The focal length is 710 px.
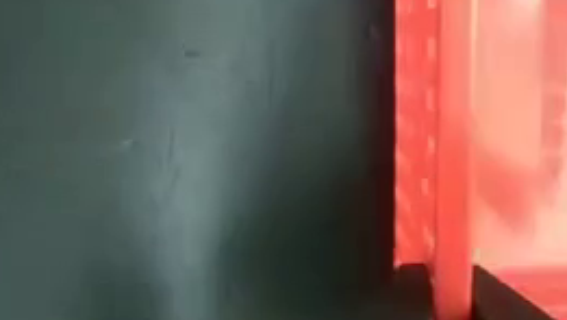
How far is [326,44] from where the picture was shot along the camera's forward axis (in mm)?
166

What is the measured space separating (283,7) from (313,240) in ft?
0.177

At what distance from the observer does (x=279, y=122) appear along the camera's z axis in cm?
16.4

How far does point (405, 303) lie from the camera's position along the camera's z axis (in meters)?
0.088

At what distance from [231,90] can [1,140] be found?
1.99 inches

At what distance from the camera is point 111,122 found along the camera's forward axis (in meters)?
0.164

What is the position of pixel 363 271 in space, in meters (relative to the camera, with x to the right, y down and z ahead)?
(0.019, 0.025, 0.161)

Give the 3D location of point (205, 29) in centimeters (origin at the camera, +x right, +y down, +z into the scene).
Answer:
(-1.7, -2.9, 16.6)

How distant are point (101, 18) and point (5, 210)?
0.047 meters

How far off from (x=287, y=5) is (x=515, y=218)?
7.6 cm

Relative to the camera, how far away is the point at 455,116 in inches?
3.53

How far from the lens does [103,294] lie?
0.527ft

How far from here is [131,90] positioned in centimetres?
16.5

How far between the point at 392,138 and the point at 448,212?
7.5 cm

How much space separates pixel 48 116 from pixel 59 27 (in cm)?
2.0

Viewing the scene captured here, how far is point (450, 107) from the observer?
0.294ft

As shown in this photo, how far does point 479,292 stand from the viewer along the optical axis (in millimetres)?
89

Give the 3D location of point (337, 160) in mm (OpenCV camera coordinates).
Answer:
(13, 0, 163)
